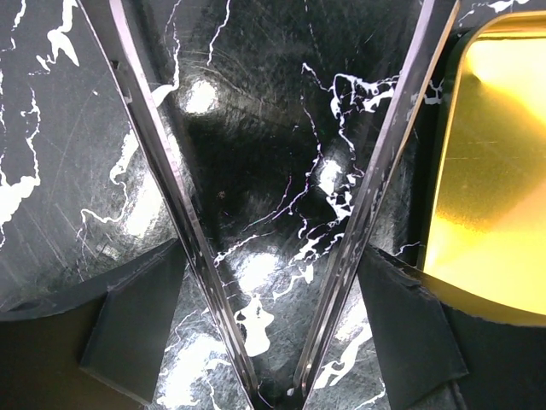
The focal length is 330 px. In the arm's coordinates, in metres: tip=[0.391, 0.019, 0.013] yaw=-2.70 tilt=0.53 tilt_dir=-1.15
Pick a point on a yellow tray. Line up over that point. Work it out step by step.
Yellow tray: at (486, 243)
Going straight down, the gripper lands at: (270, 247)
Error right in the picture: about 0.099 m
Error up in the picture: about 0.004 m
Picture right, in the arm's axes = (cos(yaw), sin(yaw)) = (cos(-2.70), sin(-2.70)) = (-0.904, -0.427)
Picture up, in the arm's axes = (-sin(yaw), cos(yaw)) = (0.427, -0.904)
Move = error right * picture right + error up * picture up = 0.099 * (-0.904, -0.427) + 0.004 * (0.427, -0.904) = (-0.088, -0.046) m
Target = tip + move = (0.391, 0.019) + (-0.088, -0.046) = (0.303, -0.027) m
Length of the move = sqrt((-0.088)^2 + (-0.046)^2) = 0.099 m
Lined up before moving (within 0.02 m)? 0.099 >= 0.02, so no
